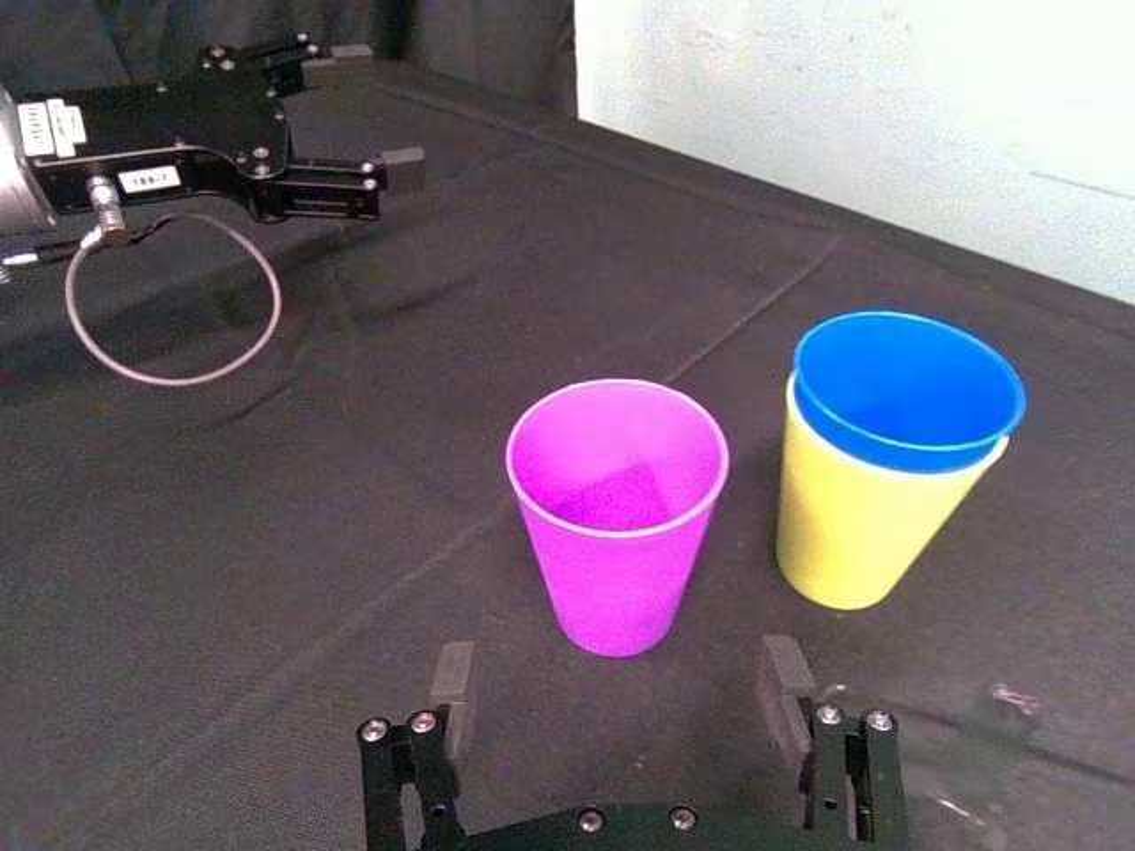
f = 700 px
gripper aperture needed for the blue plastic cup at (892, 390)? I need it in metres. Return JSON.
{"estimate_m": 0.063}
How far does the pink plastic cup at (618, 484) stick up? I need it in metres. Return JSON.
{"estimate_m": 0.081}
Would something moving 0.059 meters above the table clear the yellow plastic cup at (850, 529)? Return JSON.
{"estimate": false}
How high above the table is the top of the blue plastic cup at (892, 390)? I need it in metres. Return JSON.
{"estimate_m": 0.093}
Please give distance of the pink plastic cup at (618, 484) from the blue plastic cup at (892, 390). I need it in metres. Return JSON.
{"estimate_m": 0.101}
